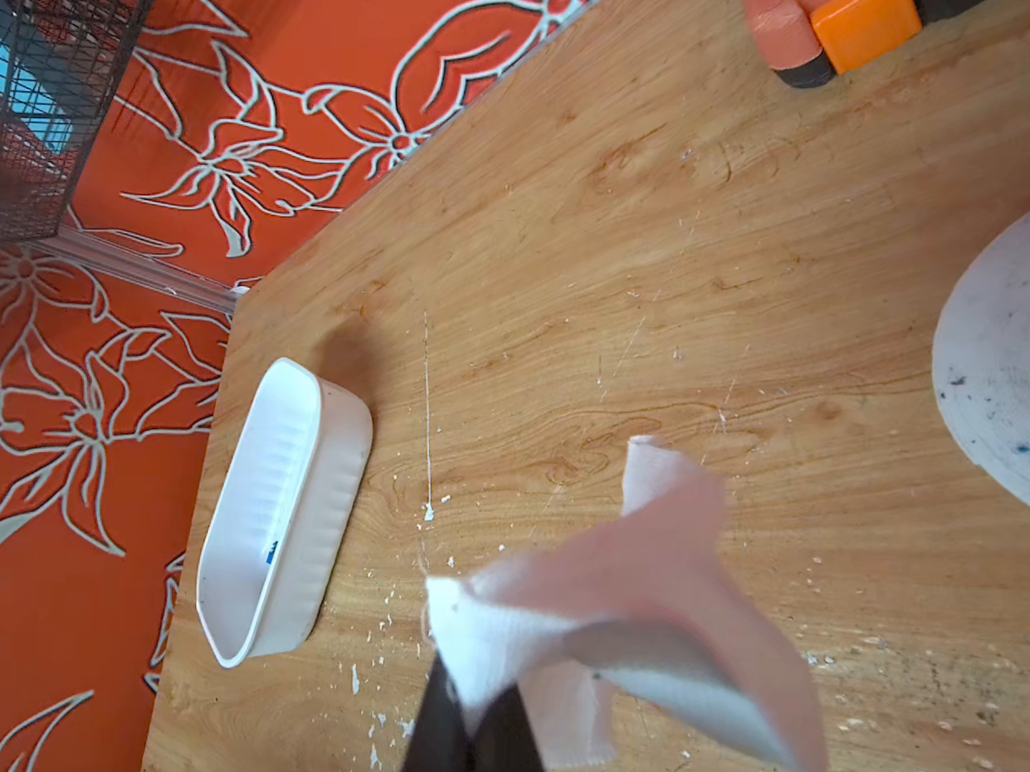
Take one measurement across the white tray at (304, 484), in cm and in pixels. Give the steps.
True size ≈ 25.2 cm
Edges: (232, 666), (324, 380)
Size in pixels = √((324 - 232)² + (666 - 380)²) = 300 px
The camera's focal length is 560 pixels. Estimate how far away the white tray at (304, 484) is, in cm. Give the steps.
Distance from the camera = focal length · true size / size in pixels = 560 · 25.2 / 300 = 47.0 cm
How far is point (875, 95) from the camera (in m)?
0.27
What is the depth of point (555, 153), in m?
0.43
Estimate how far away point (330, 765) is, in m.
0.44
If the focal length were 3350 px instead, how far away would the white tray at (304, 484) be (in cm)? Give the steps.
Distance from the camera = focal length · true size / size in pixels = 3350 · 25.2 / 300 = 281.4 cm
